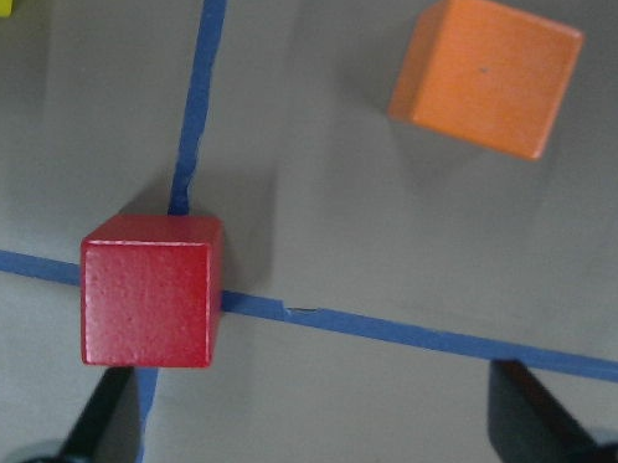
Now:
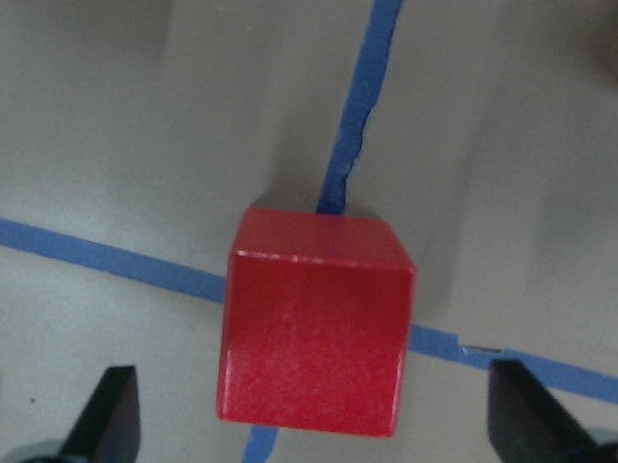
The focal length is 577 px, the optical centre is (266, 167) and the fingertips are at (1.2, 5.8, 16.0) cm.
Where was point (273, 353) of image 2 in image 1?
[117, 311]
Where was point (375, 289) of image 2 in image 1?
[184, 260]
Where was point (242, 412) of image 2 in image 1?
[100, 357]
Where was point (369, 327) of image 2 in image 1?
[183, 287]
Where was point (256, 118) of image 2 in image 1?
[116, 148]
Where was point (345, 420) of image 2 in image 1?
[173, 356]
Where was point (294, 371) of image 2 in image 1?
[133, 323]
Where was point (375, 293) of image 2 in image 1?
[184, 263]
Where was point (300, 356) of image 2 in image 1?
[136, 312]
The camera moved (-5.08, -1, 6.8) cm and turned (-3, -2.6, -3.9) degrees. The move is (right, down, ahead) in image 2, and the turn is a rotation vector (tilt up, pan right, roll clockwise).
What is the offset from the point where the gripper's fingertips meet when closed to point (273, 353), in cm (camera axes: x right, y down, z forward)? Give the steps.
Same point in image 1: (117, 311)
Lens distortion: small
With the camera's turn undone = (117, 311) rotated by (3, 2.6, 3.9) degrees = (138, 269)
Disparity in x = 138 − 273 = -135 px
Pixels from centre = 138 − 266 = -128 px
Depth = (focal length × move right − pixels from centre × move ahead) / disparity = (577 × (-5.08) − (-128) × 6.8) / (-135) = (-2931.16 − (-870.4)) / (-135) = -2060.76 / (-135) = 15.3 cm
Right of the camera = (x − centre x) × depth / focal length = (273 − 266) × 15.3 / 577 = 0.2 cm
Down from the camera = (y − centre y) × depth / focal length = (353 − 167) × 15.3 / 577 = 4.9 cm
Offset = (right, down, depth) − fingertips = (0.2, 4.9, 15.3) − (1.2, 5.8, 16.0) = (-1.0, -0.9, -0.7) cm
If I closed now, would that point be between the fingertips? yes
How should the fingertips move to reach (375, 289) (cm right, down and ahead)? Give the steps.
Same point in image 1: (184, 260)
Lens distortion: small
With the camera's turn undone = (184, 260) rotated by (3, 2.6, 3.9) degrees = (206, 224)
Disparity in x = 206 − 375 = -169 px
Pixels from centre = 206 − 266 = -60 px
Depth = (focal length × move right − pixels from centre × move ahead) / disparity = (577 × (-5.08) − (-60) × 6.8) / (-169) = (-2931.16 − (-408)) / (-169) = -2523.16 / (-169) = 14.9 cm
Right of the camera = (x − centre x) × depth / focal length = (375 − 266) × 14.9 / 577 = 2.8 cm
Down from the camera = (y − centre y) × depth / focal length = (289 − 167) × 14.9 / 577 = 3.2 cm
Offset = (right, down, depth) − fingertips = (2.8, 3.2, 14.9) − (1.2, 5.8, 16.0) = (1.6, -2.6, -1.1) cm
If I closed now, would that point be between the fingertips? no
